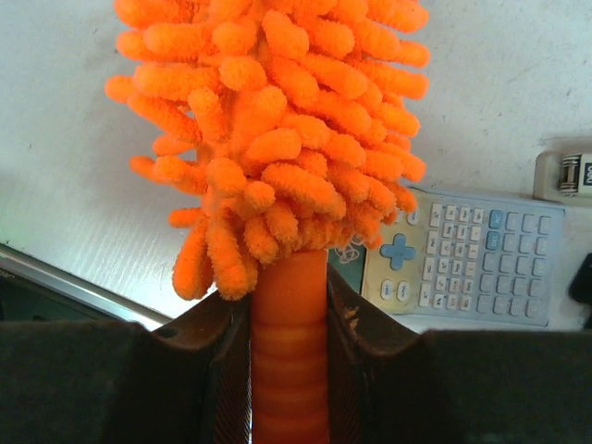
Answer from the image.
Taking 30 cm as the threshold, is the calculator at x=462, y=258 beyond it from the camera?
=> no
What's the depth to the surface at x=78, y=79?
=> 21.7 cm, roughly.
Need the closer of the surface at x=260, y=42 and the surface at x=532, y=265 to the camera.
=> That would be the surface at x=260, y=42.
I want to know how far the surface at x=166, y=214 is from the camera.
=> About 22.4 cm from the camera.
